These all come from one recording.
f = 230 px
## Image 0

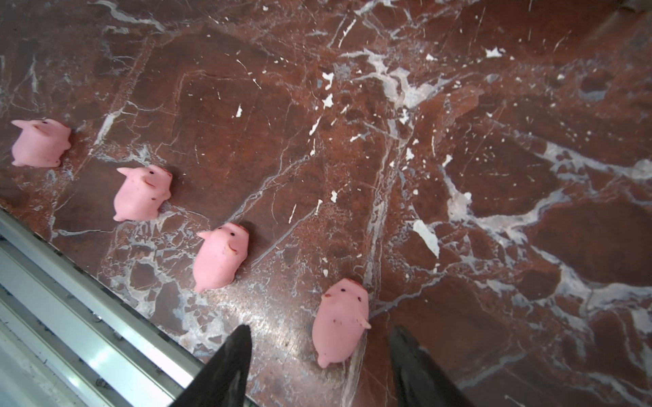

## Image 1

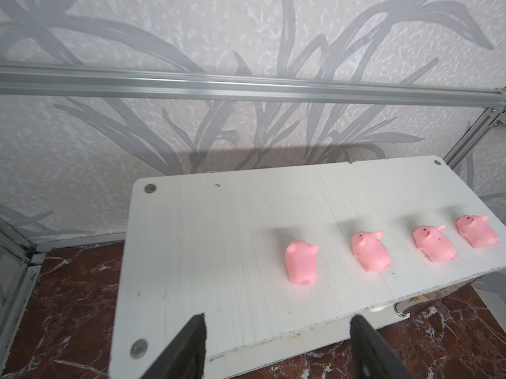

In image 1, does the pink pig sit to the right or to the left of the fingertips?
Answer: Right.
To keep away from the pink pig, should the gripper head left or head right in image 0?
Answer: Right.
